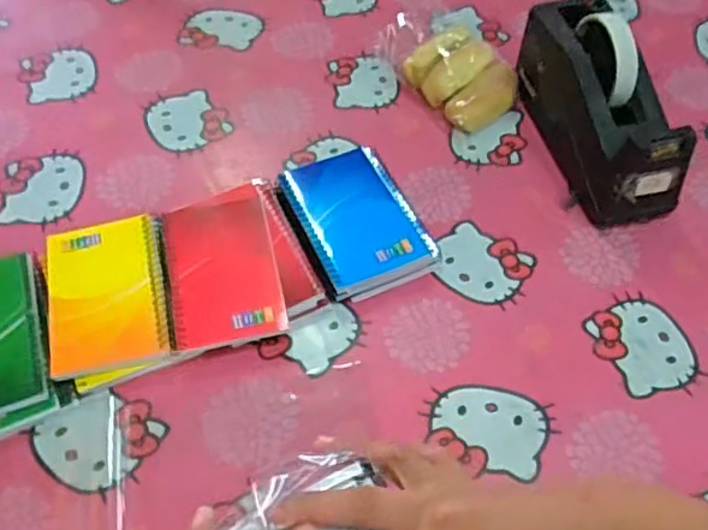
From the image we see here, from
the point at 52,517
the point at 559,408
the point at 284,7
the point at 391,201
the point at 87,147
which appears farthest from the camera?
the point at 284,7

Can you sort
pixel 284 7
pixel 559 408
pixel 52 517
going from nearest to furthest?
pixel 52 517, pixel 559 408, pixel 284 7

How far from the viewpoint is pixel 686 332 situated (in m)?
0.55

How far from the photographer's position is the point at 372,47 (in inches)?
29.40

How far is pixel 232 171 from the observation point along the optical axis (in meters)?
0.64

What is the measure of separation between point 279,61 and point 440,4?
205mm

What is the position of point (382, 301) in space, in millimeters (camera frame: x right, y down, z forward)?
(23, 29, 562)

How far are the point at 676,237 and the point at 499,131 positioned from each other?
187mm

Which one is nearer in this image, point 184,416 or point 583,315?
point 184,416

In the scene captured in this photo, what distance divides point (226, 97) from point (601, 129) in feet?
1.17

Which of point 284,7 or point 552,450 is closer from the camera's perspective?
point 552,450

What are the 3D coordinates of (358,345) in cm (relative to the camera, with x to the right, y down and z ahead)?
(0.4, 6.1, 54.1)

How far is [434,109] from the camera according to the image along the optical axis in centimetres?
68.8

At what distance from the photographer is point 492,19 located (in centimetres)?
78.0

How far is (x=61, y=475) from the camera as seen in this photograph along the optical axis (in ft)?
1.57

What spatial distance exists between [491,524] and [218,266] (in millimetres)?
321

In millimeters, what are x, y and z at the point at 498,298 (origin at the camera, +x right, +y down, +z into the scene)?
(116, 27, 566)

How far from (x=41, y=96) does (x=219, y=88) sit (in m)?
0.17

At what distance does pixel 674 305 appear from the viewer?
22.25 inches

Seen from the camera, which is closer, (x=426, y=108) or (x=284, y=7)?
(x=426, y=108)

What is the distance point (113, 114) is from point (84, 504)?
1.232 ft

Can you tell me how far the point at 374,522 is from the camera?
328 mm

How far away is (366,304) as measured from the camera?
558mm
